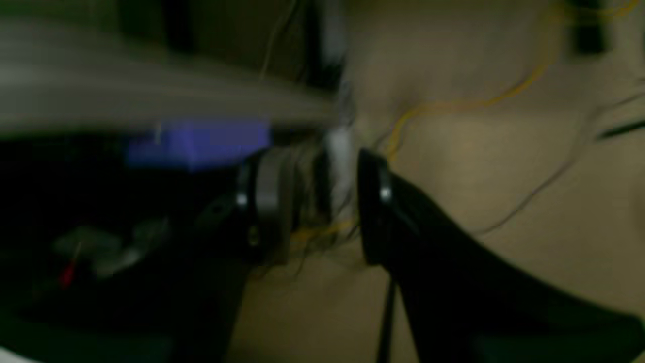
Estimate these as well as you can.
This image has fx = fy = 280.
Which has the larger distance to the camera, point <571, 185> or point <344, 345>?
point <344, 345>
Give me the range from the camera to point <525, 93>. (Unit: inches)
10.3
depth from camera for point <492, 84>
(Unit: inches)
10.5
